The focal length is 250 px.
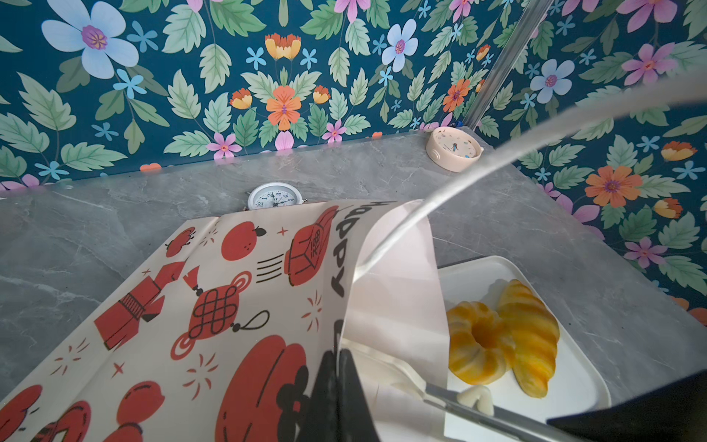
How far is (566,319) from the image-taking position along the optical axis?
397 millimetres

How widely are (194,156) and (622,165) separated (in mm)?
886

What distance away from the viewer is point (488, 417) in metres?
0.15

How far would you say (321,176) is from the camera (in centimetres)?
49.6

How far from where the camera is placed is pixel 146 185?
0.41m

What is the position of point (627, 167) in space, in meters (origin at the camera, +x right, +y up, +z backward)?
(0.612, 0.112, -0.521)

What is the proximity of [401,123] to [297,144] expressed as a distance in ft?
0.96

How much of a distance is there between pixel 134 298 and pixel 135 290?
11 millimetres

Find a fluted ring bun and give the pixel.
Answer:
(474,344)

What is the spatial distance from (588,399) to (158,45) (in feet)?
2.42

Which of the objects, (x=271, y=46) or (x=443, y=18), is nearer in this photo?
(x=271, y=46)

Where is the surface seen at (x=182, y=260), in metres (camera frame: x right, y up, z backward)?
(-0.145, -0.031, -0.228)

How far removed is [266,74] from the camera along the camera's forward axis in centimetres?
43.4

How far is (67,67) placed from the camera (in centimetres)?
32.1

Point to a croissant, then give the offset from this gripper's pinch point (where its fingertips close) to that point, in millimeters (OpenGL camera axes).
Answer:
(529,332), offset (251, -82, -228)

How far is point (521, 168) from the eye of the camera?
2.280 ft

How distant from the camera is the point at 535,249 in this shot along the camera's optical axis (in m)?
0.48

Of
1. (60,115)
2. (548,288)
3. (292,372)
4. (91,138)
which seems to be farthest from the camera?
(548,288)

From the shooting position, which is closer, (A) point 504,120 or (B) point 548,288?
(B) point 548,288
